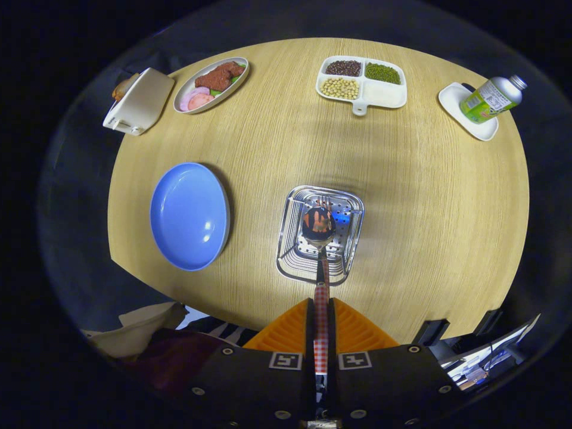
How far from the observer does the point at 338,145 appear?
0.852 feet

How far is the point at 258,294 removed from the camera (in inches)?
11.60

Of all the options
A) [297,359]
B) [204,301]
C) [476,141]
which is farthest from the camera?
[204,301]

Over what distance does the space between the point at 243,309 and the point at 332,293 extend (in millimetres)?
163

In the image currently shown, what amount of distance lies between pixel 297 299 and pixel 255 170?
23.8 centimetres

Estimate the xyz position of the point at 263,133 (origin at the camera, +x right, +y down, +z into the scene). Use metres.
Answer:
(-0.042, -0.151, 0.293)

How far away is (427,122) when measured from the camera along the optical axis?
0.216 meters

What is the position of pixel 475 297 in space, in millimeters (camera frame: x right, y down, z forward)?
(324, 168, 188)

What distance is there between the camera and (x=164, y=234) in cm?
34.0

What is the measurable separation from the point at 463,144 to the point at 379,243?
245 millimetres

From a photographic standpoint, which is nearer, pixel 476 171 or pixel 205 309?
pixel 476 171

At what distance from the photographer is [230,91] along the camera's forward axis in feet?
0.979

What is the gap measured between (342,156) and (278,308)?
289 millimetres

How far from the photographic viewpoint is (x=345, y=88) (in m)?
0.240

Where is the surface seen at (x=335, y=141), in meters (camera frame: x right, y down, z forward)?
(0.068, -0.124, 0.261)

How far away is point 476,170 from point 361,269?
0.269 m

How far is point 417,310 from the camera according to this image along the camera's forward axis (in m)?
0.222

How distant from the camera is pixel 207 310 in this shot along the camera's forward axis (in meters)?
0.331

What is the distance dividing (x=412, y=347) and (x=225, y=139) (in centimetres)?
37.6

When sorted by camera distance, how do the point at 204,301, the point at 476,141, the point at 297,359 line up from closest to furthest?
1. the point at 297,359
2. the point at 476,141
3. the point at 204,301

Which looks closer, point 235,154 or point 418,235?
point 418,235

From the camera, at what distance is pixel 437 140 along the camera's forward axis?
0.214 meters

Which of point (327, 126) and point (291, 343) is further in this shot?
point (327, 126)
